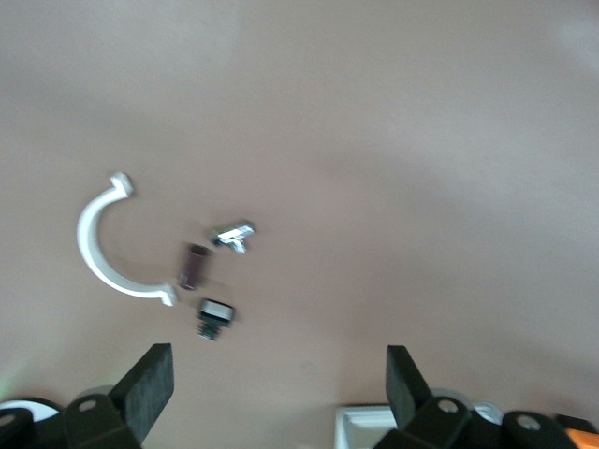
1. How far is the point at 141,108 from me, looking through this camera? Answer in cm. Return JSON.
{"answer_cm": 45.6}
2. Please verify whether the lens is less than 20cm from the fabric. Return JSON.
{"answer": null}
